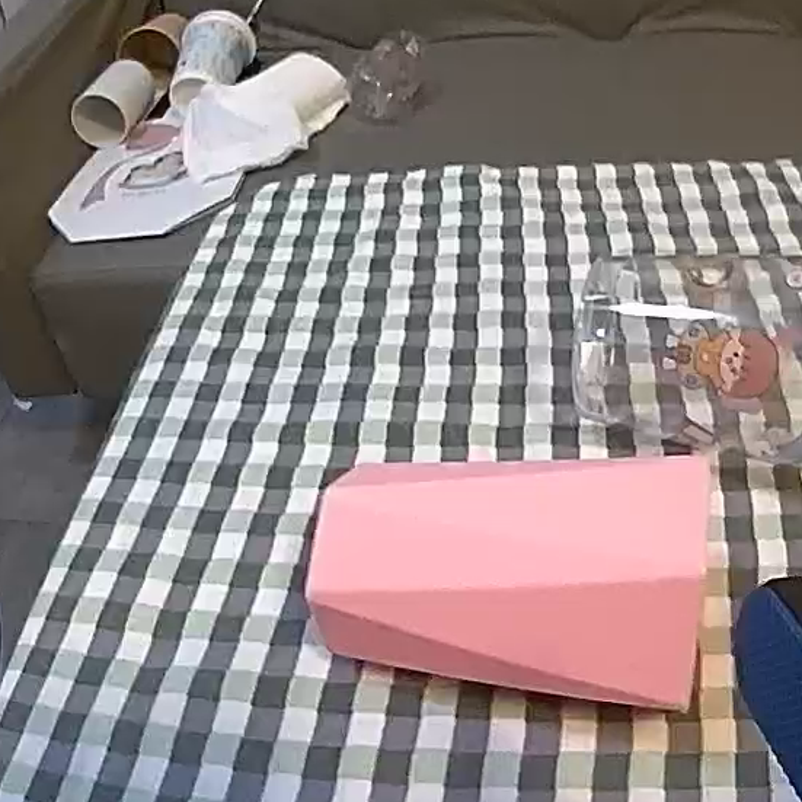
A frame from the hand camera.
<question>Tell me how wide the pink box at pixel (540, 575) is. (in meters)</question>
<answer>0.055m</answer>
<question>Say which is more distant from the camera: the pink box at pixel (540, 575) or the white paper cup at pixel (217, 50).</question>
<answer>the white paper cup</answer>
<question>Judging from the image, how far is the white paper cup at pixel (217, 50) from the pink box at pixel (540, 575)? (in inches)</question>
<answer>36.3in</answer>
